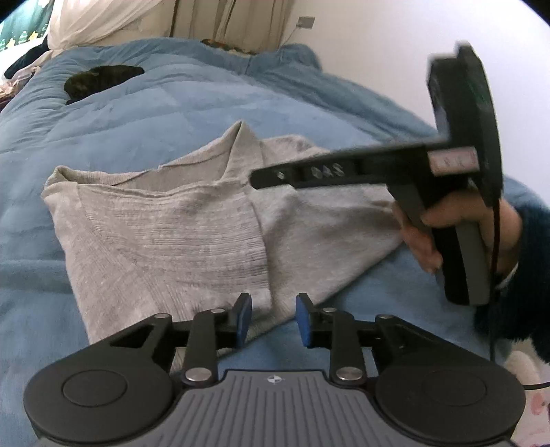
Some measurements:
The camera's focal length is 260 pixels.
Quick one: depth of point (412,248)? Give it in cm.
18.1cm

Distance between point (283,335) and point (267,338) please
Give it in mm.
11mm

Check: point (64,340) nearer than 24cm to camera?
yes

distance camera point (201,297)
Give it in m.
0.178m

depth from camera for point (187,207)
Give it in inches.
9.4in

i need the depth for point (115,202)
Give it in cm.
22.6cm

